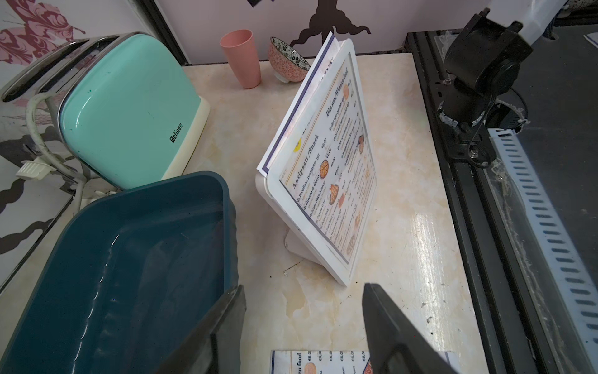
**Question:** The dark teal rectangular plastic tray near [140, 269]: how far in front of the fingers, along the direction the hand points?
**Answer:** 173 mm

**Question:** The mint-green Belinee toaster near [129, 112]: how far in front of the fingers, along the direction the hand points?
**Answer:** 268 mm

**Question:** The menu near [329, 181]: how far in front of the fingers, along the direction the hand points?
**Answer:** 112 mm

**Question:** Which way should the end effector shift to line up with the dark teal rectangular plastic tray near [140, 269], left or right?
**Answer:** left

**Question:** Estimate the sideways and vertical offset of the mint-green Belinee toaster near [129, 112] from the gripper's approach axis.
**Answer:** left: 263 mm and up: 30 mm

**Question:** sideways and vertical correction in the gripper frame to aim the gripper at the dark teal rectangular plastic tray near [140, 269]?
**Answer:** left: 254 mm and down: 180 mm

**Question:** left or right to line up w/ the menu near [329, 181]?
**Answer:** right

